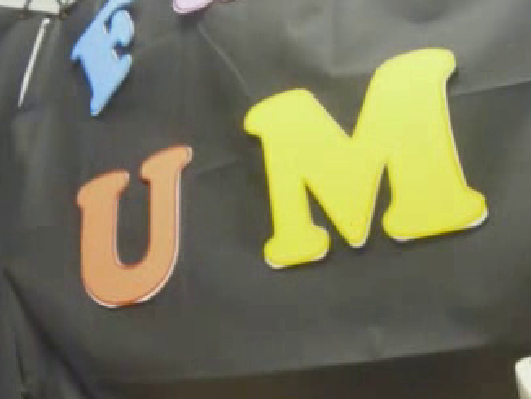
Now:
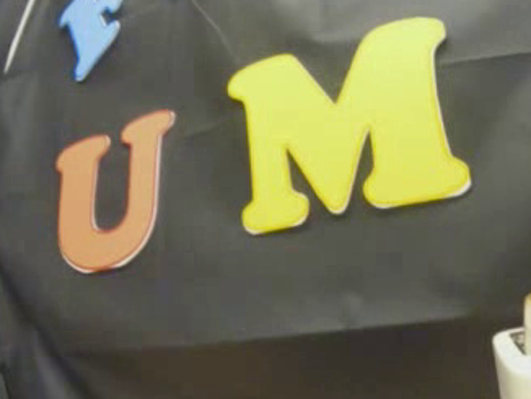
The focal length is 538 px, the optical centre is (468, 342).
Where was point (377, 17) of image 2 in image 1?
[387, 48]
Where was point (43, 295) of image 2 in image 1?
[67, 329]
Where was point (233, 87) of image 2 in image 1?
[249, 122]
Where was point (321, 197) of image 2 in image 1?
[341, 231]
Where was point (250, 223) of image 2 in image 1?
[272, 258]
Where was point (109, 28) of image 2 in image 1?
[122, 62]
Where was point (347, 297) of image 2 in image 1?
[371, 327]
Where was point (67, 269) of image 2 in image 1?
[91, 303]
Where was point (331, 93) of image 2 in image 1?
[346, 127]
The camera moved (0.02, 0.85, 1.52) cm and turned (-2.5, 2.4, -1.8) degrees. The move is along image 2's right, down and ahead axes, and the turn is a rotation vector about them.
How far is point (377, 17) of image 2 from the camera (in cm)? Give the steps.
In image 1: (387, 48)
Lens distortion: too large to triangulate
Estimated depth ≈ 62.7 cm
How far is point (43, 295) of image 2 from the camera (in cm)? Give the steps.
In image 1: (67, 329)
Lens distortion: too large to triangulate
Estimated depth ≈ 77.6 cm
